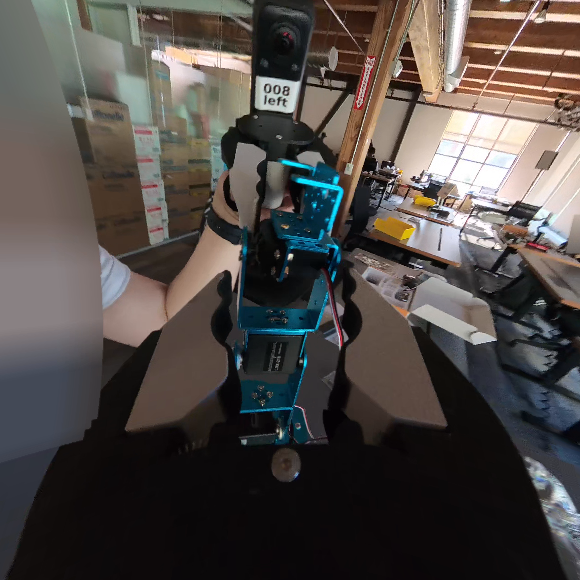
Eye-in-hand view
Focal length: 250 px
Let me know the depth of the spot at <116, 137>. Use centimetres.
It's 210.6 cm away.
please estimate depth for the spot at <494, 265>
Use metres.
It's about 4.045 m away.
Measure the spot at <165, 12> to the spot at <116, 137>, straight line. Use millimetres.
approx 2962 mm
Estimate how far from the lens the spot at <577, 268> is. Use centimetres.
It's 243.4 cm away.
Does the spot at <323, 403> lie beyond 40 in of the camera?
Nope.
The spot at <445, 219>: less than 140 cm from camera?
Nope.
